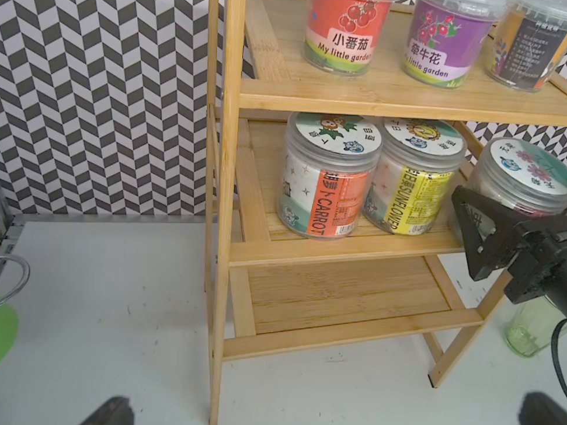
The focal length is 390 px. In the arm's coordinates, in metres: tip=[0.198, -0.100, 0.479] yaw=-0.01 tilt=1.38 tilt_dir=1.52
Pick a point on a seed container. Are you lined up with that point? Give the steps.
Seed container: at (522, 174)
Where the gripper would land, going straight down: below the picture
Error right in the picture ≈ 0.204 m
Error up in the picture ≈ 0.230 m
Picture right, in the arm's axes = (cos(yaw), sin(yaw)) = (cos(-0.01), sin(-0.01)) = (1.000, -0.010)
Picture up, in the arm's axes = (-sin(yaw), cos(yaw)) = (0.010, 1.000)
Move = error right * picture right + error up * picture up = 0.204 * (1.000, -0.010) + 0.230 * (0.010, 1.000) = (0.206, 0.228) m
Goal = tip + move = (0.198, -0.100) + (0.206, 0.228) = (0.404, 0.128) m
Distance to move = sqrt(0.206^2 + 0.228^2) = 0.307 m
Lined up (within 0.02 m)? 0.307 >= 0.02, so no
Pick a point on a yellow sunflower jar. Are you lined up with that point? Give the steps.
Yellow sunflower jar: at (414, 181)
Where the gripper would land, going straight down: below the picture
Error right in the picture ≈ 0.117 m
Error up in the picture ≈ 0.233 m
Picture right, in the arm's axes = (cos(yaw), sin(yaw)) = (cos(-0.01), sin(-0.01)) = (1.000, -0.010)
Picture up, in the arm's axes = (-sin(yaw), cos(yaw)) = (0.010, 1.000)
Move = error right * picture right + error up * picture up = 0.117 * (1.000, -0.010) + 0.233 * (0.010, 1.000) = (0.119, 0.232) m
Goal = tip + move = (0.198, -0.100) + (0.119, 0.232) = (0.317, 0.132) m
Distance to move = sqrt(0.119^2 + 0.232^2) = 0.261 m
Lined up (within 0.02 m)? 0.261 >= 0.02, so no
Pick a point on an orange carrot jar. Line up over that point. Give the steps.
Orange carrot jar: at (324, 186)
Where the gripper would land, going straight down: below the picture
Error right in the picture ≈ 0.035 m
Error up in the picture ≈ 0.205 m
Picture right, in the arm's axes = (cos(yaw), sin(yaw)) = (cos(-0.01), sin(-0.01)) = (1.000, -0.010)
Picture up, in the arm's axes = (-sin(yaw), cos(yaw)) = (0.010, 1.000)
Move = error right * picture right + error up * picture up = 0.035 * (1.000, -0.010) + 0.205 * (0.010, 1.000) = (0.037, 0.205) m
Goal = tip + move = (0.198, -0.100) + (0.037, 0.205) = (0.235, 0.105) m
Distance to move = sqrt(0.037^2 + 0.205^2) = 0.208 m
Lined up before the move (within 0.02 m)? 0.208 >= 0.02, so no
